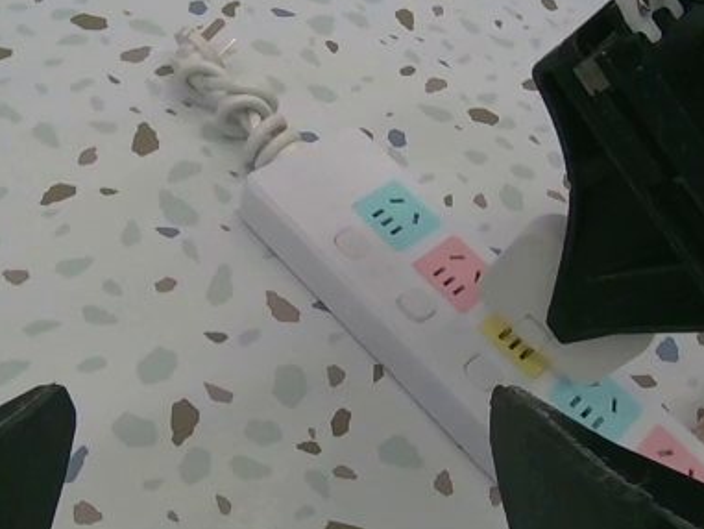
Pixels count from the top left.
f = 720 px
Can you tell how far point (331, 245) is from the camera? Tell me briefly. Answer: Depth: 33.3 cm.
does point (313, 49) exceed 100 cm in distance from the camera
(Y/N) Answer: N
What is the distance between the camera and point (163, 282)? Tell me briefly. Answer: 33.2 cm or so.
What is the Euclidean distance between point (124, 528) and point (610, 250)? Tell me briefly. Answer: That's roughly 20.3 cm.
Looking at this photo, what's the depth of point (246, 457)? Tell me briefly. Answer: The camera is 29.3 cm from point (246, 457).
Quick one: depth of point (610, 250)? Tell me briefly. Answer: 25.2 cm from the camera.
